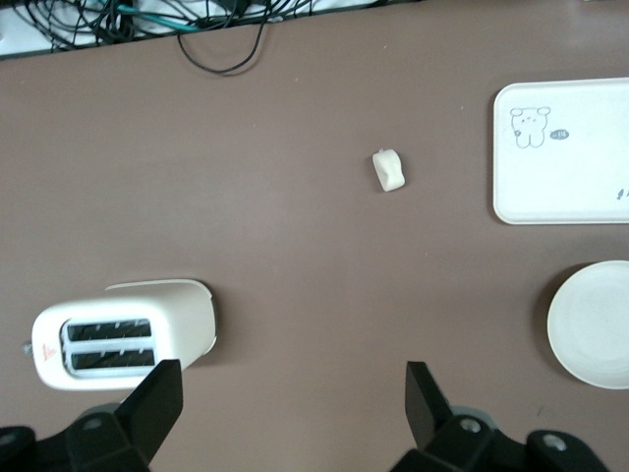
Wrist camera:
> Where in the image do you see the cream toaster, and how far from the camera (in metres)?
(123, 335), 0.562m
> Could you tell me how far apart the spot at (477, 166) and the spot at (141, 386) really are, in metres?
0.608
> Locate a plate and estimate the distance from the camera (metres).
(595, 337), 0.600m
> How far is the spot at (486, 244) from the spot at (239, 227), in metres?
0.418
